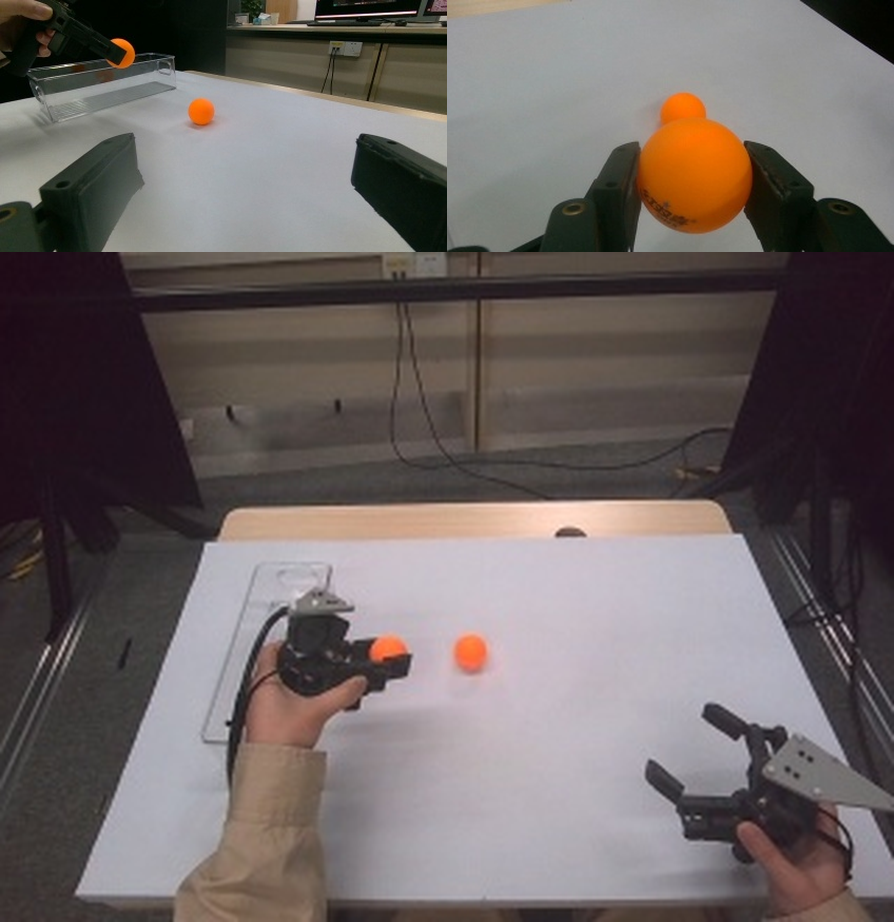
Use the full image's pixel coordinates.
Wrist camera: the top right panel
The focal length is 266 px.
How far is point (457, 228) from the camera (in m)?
0.161
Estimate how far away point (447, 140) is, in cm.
18.9
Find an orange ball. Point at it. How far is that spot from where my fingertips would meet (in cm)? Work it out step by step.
Where the fingertips would meet: at (688, 164), depth ≈ 11.4 cm
Orange ball: at (694, 175), depth ≈ 6.7 cm
Forward = object depth − fingertip depth = 6.7 − 11.4 = -4.7 cm
Right of the fingertips ≈ -0.2 cm
Down from the fingertips ≈ 0.0 cm
Straight-line distance = √(forward² + right² + down²) = √((-4.7)² + (-0.2)² + 0.0²) = 4.7 cm
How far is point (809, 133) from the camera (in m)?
0.288
